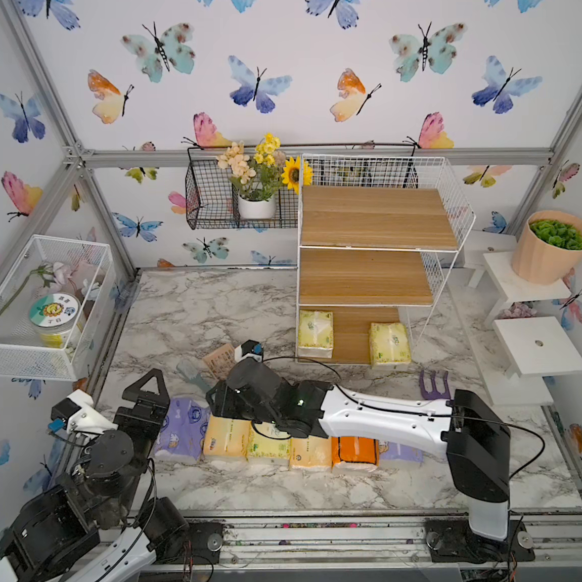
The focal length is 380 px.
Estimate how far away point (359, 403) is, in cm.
54.1
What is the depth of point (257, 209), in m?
0.935
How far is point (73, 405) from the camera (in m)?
0.546
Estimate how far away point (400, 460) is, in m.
0.805
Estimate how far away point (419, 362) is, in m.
1.016
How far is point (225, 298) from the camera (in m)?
1.158
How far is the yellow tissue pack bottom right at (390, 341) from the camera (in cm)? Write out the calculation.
Opposite edges: (390, 321), (390, 361)
Physical size ≈ 11.0 cm
Size in the image = 361 - 321 = 40 px
Distance = focal length · physical size / size in the image = 380 · 11.0 / 40 = 104.5 cm
